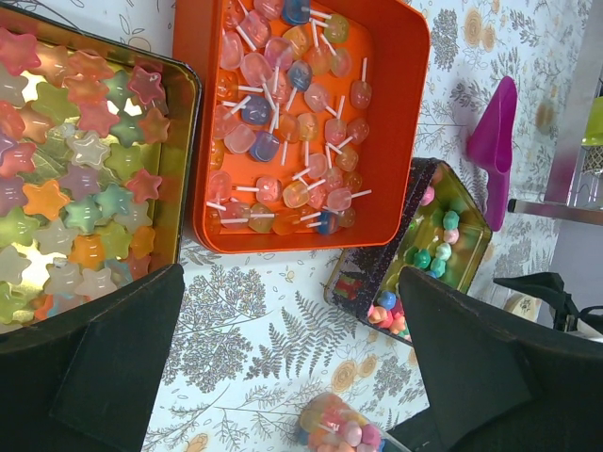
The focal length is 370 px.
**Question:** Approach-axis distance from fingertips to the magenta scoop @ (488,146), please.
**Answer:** 27.1 centimeters or so.

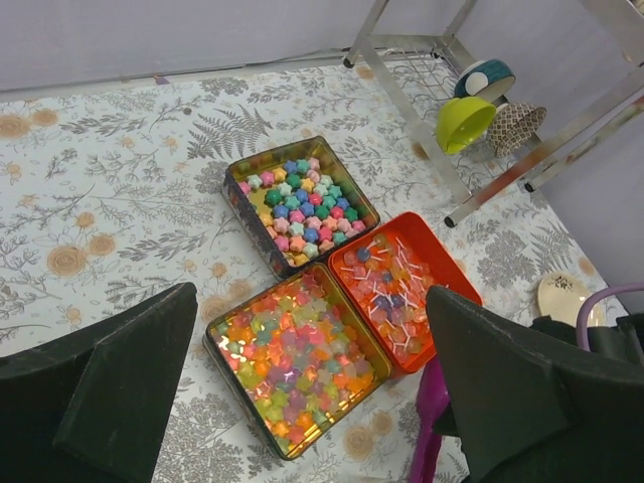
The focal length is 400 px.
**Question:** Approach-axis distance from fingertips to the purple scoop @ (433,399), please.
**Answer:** 9.1 centimeters or so.

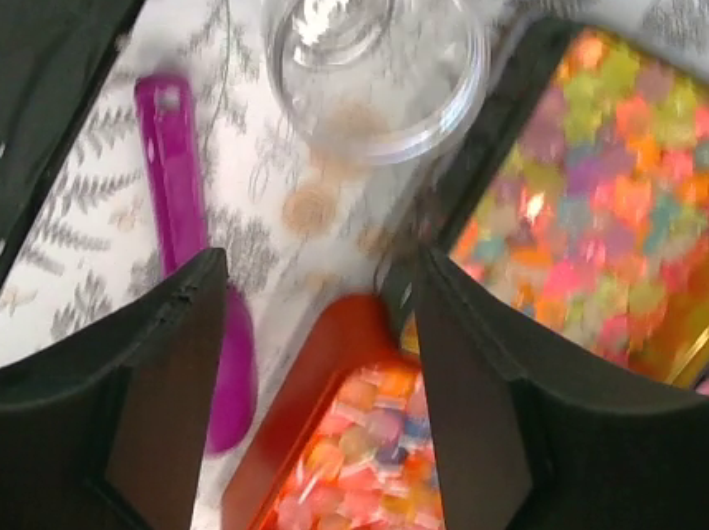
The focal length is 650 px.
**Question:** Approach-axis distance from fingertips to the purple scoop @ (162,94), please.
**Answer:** 12.4 centimeters or so.

